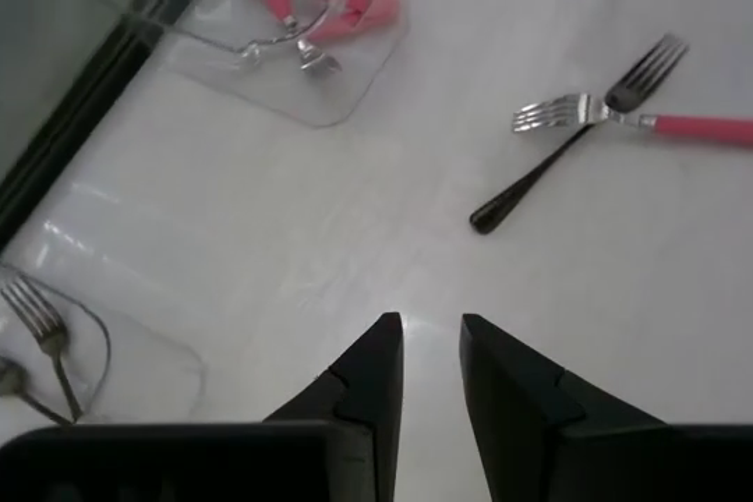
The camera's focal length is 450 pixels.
The off-center distance of the dark fork shaft at (x=491, y=214) from the gripper centerline is 6.9 cm to the right.
Horizontally, the thin red handle at (x=739, y=131) is offset from the gripper to the right.
To be in line with the dark grey fork at (x=637, y=84), the fingertips should slide 18.0 cm to the right.
On the wrist cam picture, the dark grey fork at (x=637, y=84) is away from where the fingers aim, vertically, by 6.2 cm up.
To be level with the thin red handle at (x=739, y=131), the gripper must still advance 22.9 cm.
